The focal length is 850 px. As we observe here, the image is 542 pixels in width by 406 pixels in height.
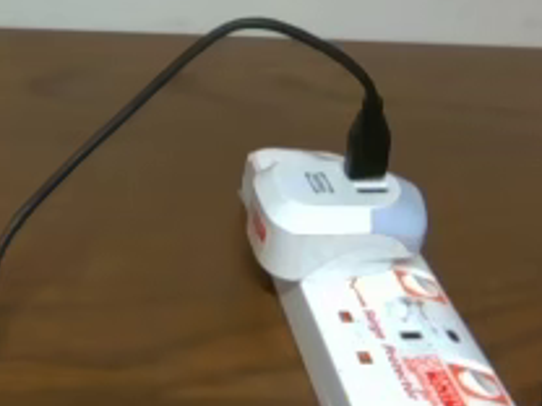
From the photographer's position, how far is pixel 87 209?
41.7cm

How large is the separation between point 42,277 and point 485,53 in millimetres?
421

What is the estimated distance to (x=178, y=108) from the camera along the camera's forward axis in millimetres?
523

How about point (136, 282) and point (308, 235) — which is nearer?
point (308, 235)

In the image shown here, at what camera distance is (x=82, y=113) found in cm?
49.9

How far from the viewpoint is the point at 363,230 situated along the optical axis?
35.6 cm

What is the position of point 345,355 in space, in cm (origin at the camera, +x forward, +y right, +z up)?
(32.7, 2.5, -5.6)

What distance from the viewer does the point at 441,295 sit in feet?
1.21

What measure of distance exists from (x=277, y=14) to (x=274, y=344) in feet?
1.11

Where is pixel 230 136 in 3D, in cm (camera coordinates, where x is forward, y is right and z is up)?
(50.1, -2.5, 3.9)

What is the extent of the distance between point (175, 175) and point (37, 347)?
151 mm

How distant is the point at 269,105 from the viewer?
0.55 metres

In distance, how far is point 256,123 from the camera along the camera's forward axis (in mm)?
522

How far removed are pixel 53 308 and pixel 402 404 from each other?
14.5cm

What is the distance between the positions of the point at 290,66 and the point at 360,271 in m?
0.27

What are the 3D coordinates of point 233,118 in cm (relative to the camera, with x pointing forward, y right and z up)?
(52.0, -2.5, 5.2)

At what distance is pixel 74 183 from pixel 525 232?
230mm

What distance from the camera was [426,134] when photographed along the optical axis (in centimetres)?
54.2

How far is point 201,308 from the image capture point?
372 millimetres
